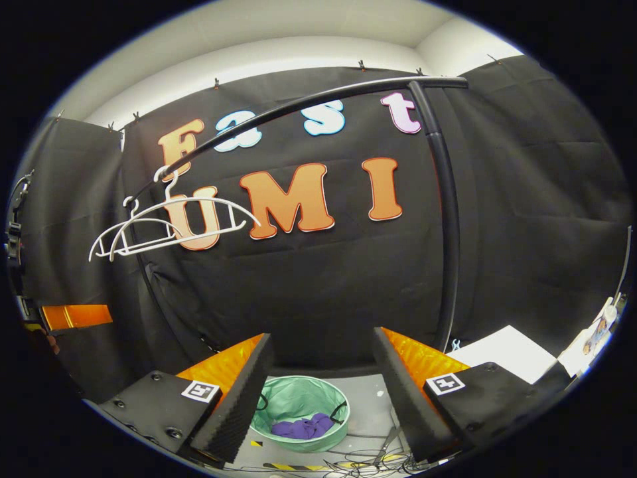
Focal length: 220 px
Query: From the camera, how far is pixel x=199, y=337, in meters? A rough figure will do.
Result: 1.06 m.
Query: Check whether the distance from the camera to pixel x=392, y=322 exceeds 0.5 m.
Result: Yes.
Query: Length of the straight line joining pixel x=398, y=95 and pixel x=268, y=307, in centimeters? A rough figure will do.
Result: 142 cm.
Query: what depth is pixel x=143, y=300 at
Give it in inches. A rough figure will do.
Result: 33 in.
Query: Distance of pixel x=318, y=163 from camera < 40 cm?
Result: No.
